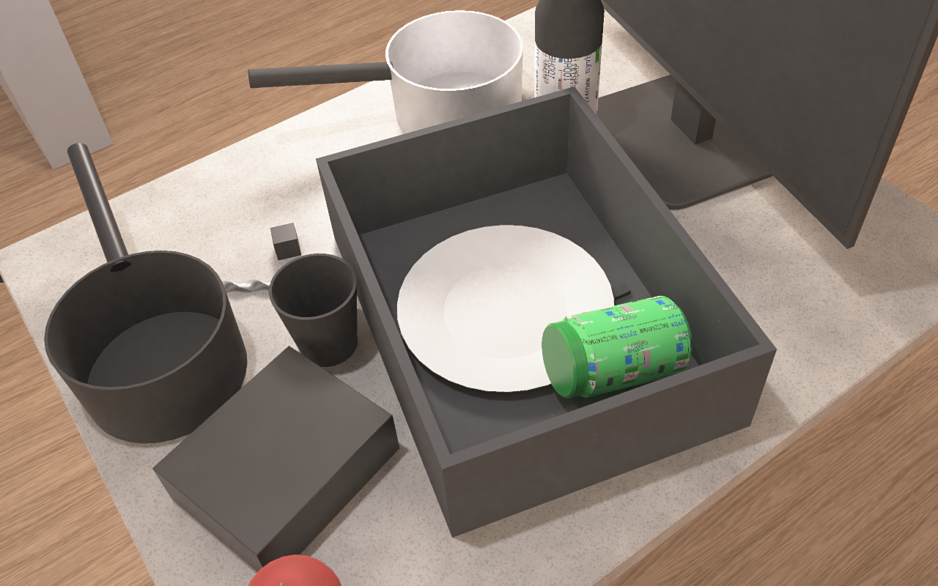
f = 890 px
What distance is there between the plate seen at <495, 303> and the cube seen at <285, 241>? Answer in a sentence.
Measured in 3D, the distance from the plate seen at <495, 303> to the cube seen at <285, 241> is 248 millimetres.

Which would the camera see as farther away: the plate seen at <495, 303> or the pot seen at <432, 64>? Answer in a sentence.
Looking at the plate seen at <495, 303> and the pot seen at <432, 64>, the one further back is the pot.

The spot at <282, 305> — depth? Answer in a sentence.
Along the camera's viewing axis, the spot at <282, 305> is 887 millimetres out.

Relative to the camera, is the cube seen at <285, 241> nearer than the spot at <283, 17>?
yes

